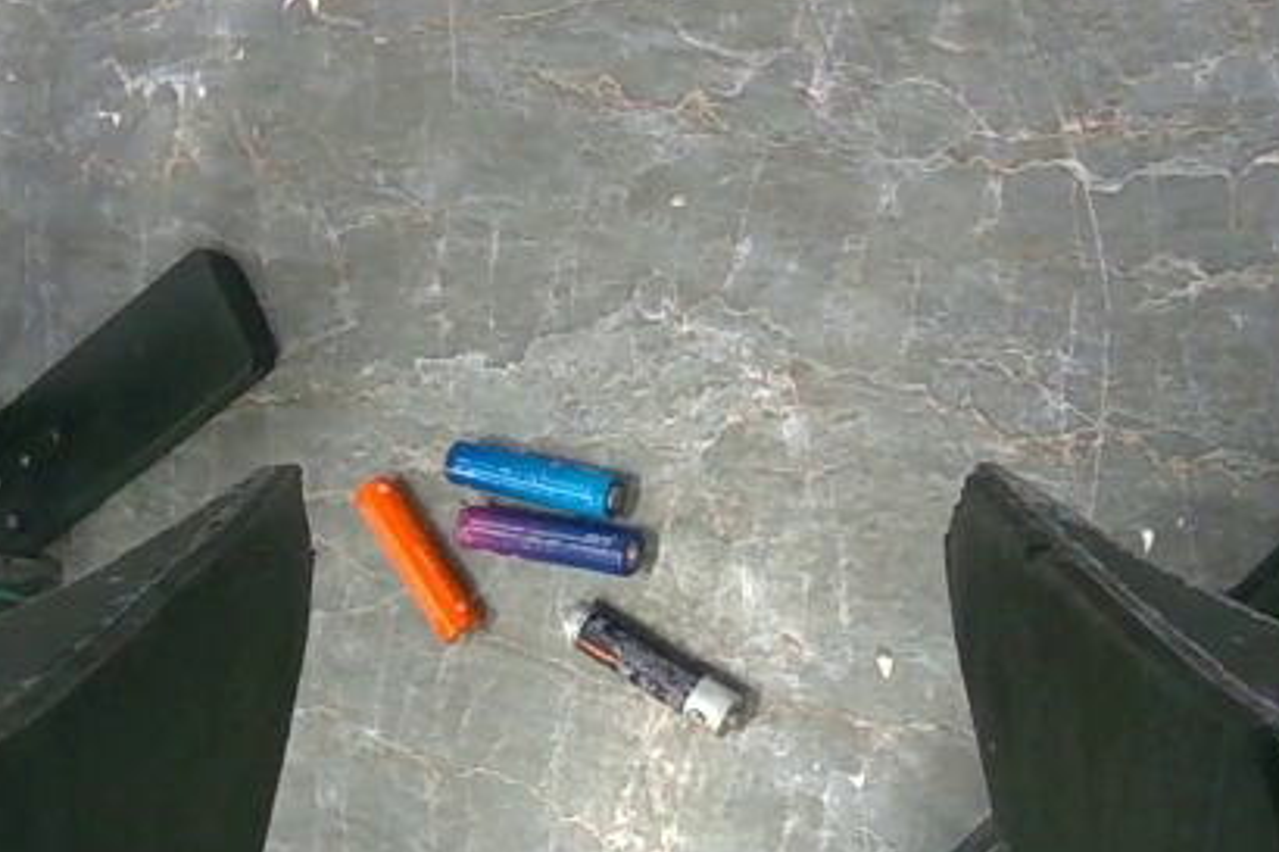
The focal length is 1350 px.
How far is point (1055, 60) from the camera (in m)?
0.272
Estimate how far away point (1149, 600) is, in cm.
10.1
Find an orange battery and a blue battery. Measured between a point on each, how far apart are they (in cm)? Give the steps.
Orange battery: at (388, 504), depth ≈ 31.9 cm
Blue battery: at (544, 482), depth ≈ 30.0 cm
Gap across the image ≈ 3.9 cm
Depth gap = 31.9 − 30.0 = 1.9 cm
Straight-line distance = √(gap across the image² + depth gap²) = √(3.9² + 1.9²) = 4.3 cm
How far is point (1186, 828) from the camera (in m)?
0.085
